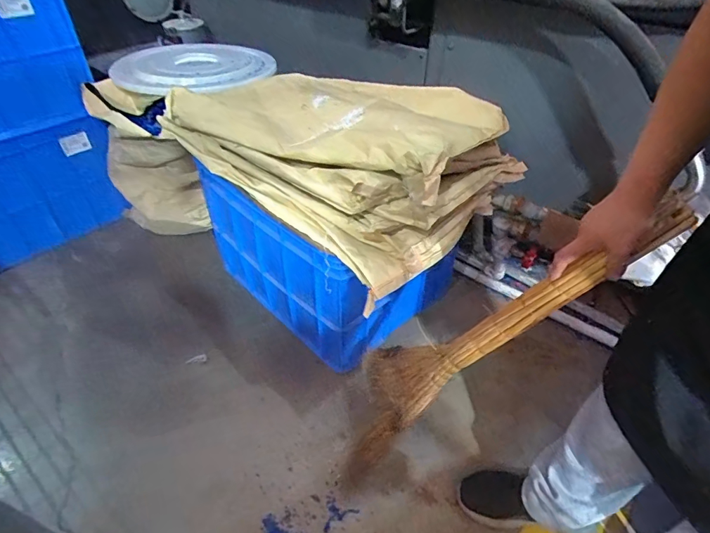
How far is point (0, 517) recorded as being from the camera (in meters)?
0.806

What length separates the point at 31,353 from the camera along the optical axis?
1140 mm

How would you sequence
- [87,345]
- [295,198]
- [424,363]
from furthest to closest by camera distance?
[87,345] → [295,198] → [424,363]

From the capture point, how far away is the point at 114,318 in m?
1.245

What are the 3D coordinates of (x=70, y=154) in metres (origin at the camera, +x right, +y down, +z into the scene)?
(-0.934, -0.368, 1.397)

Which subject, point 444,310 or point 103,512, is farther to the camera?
point 444,310

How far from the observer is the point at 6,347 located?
114.1 centimetres

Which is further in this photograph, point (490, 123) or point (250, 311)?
point (250, 311)

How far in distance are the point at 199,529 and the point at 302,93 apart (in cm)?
100.8

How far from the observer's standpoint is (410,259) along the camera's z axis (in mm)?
808

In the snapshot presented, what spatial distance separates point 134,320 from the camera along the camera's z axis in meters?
1.239

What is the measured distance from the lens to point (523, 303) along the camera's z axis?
0.624 metres

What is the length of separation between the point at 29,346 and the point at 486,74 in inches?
55.56

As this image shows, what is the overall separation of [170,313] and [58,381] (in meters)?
0.310

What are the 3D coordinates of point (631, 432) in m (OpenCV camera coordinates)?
(0.389, 0.234, 0.598)

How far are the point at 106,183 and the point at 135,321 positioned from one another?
59.5cm

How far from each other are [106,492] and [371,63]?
1360mm

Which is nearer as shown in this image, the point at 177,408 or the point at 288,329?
the point at 177,408

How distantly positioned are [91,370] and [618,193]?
1.214 m

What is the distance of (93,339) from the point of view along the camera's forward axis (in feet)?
3.873

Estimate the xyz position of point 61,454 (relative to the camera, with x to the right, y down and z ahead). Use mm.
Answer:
(-668, 428, 968)

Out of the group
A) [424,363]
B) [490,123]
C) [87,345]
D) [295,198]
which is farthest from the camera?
[87,345]

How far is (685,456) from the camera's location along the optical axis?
1.715 feet
